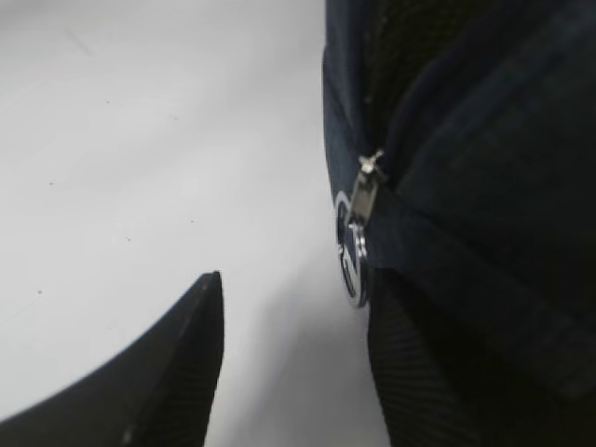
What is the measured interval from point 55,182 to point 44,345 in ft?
0.270

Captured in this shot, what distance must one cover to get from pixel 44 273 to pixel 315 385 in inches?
5.01

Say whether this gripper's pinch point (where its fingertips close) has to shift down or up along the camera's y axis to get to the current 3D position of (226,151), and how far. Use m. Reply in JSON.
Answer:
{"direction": "up", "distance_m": 0.053}

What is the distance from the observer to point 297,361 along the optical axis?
174 mm

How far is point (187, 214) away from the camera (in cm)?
21.3

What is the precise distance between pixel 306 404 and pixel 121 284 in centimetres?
9.3

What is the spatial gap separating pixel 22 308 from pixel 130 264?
0.046 metres

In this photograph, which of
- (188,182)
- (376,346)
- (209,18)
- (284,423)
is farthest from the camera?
(209,18)

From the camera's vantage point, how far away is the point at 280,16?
0.932 ft

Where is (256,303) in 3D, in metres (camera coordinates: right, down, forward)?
(-0.018, 0.040, 0.187)

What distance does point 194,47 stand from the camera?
275 millimetres

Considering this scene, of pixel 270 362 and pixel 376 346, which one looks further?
pixel 270 362

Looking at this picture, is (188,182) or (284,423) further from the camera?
(188,182)

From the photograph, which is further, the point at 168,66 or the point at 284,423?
the point at 168,66

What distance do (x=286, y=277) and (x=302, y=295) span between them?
1.1cm

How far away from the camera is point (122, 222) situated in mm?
213

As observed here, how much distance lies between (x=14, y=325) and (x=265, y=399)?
11.0 cm

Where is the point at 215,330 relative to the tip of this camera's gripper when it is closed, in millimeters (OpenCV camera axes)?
(-19, 3, -14)

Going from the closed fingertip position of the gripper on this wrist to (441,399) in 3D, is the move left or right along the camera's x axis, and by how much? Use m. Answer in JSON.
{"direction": "right", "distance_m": 0.023}

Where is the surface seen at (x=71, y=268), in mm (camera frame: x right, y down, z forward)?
(-100, 27, 202)

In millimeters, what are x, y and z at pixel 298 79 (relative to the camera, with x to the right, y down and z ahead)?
(-1, -71, 255)

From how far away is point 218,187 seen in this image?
220 millimetres

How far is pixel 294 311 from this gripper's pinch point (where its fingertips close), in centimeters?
6.6

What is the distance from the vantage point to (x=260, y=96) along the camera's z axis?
9.84 inches

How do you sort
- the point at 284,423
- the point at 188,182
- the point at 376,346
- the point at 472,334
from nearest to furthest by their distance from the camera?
the point at 472,334
the point at 376,346
the point at 284,423
the point at 188,182

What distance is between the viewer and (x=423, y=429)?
0.079 metres

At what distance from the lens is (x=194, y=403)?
0.295 feet
